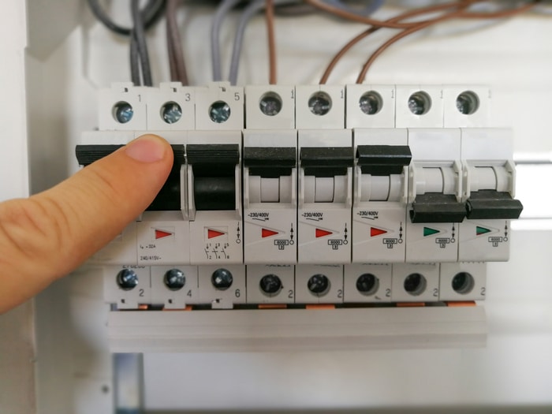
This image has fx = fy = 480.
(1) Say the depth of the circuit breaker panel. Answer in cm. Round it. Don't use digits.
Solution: sixteen centimetres
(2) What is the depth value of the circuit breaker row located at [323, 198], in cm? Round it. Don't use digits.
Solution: sixteen centimetres
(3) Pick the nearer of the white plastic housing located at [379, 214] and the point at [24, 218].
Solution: the point at [24, 218]
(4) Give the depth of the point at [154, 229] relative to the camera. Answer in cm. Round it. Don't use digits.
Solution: sixteen centimetres
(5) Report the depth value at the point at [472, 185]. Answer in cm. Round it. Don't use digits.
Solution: sixteen centimetres
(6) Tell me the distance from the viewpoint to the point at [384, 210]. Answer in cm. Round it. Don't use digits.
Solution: sixteen centimetres
